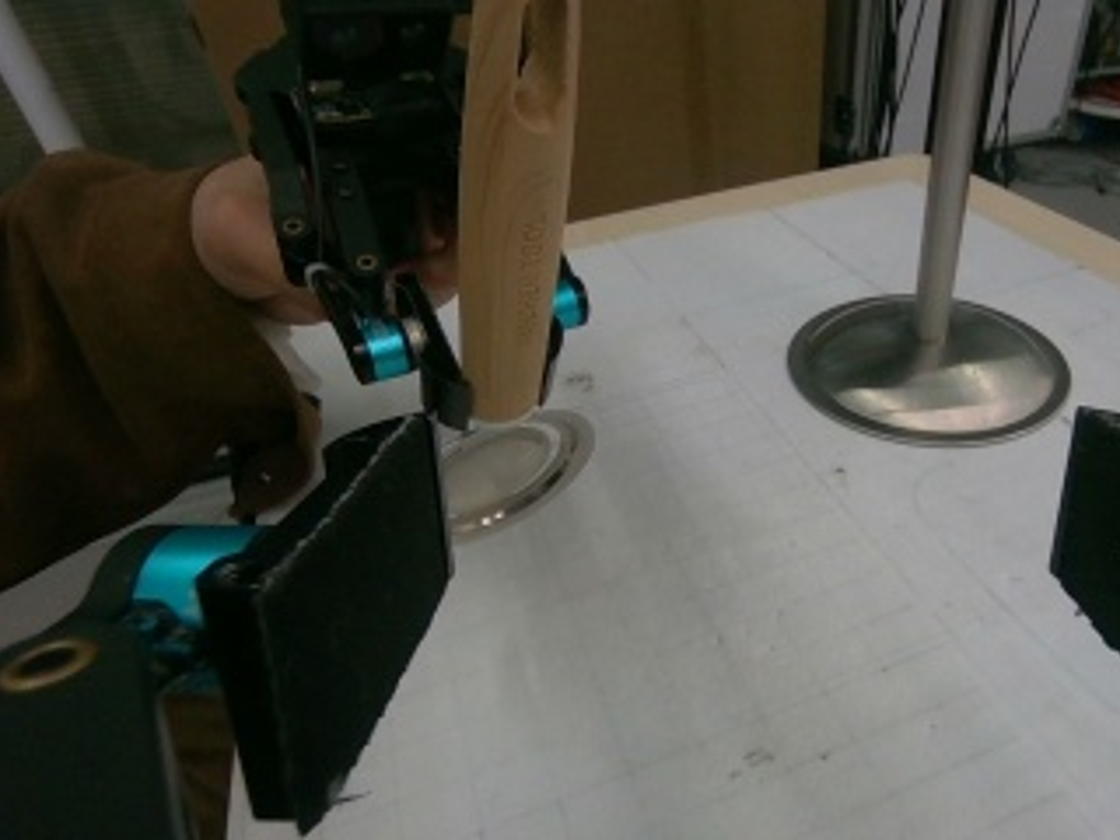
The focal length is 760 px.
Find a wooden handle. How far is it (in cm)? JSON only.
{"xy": [516, 50], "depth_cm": 13.9}
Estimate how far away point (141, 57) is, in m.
2.232
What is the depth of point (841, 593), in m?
0.296
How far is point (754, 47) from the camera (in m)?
1.857
